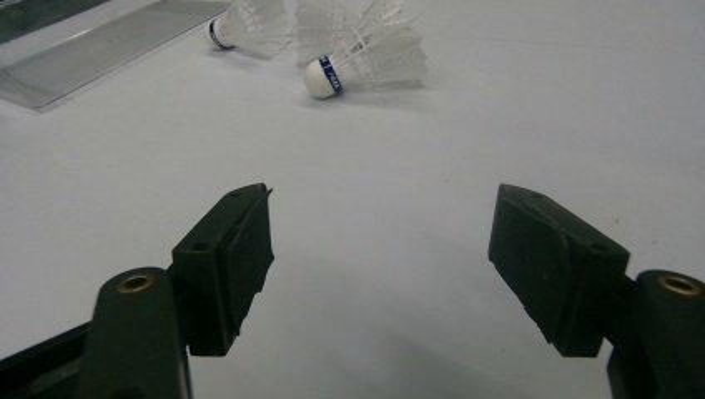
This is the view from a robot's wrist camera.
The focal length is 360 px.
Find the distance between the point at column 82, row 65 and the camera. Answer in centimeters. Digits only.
36.5

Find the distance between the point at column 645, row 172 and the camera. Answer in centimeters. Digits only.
17.1

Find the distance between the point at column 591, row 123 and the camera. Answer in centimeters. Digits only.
20.2

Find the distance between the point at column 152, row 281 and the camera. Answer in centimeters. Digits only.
6.6

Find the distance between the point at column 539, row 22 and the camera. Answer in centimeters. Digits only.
30.5

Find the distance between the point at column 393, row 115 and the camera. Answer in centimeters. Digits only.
23.1

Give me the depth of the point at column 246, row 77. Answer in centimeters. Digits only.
29.9

